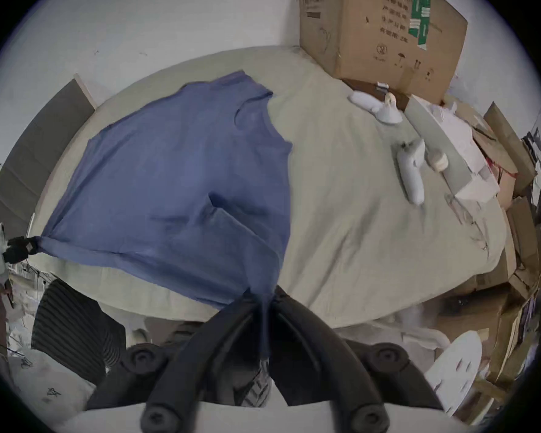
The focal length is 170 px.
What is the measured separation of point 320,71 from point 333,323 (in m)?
0.665

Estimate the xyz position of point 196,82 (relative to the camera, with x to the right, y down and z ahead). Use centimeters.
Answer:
(-23.9, -44.6, 42.5)

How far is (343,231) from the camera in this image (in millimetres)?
206

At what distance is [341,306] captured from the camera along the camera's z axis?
0.169m

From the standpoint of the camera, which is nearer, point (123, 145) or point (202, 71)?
point (123, 145)

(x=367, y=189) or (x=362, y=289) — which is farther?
(x=367, y=189)

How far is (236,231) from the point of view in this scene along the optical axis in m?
0.198

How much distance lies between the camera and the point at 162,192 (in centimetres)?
23.1

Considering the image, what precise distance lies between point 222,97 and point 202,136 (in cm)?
15.1

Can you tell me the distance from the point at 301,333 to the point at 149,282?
20.9cm

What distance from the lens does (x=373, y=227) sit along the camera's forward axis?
0.205 m

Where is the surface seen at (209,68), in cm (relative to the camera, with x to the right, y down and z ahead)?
(-23.6, -59.2, 49.7)

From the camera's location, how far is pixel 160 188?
0.234m

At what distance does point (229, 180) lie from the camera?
232 millimetres

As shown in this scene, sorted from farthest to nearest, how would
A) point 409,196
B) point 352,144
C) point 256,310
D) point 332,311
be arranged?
point 352,144 > point 409,196 > point 332,311 > point 256,310

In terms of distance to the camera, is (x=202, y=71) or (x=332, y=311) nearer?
(x=332, y=311)

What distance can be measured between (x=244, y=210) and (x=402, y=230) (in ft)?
0.722

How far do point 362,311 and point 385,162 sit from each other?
0.790ft

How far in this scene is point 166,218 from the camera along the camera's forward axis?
21.1cm

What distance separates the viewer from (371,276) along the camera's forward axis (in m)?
0.179

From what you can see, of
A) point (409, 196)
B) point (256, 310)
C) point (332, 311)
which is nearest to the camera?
point (256, 310)

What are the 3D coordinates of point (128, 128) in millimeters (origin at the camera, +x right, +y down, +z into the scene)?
(-406, -254, 342)

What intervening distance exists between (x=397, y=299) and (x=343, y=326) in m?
0.078
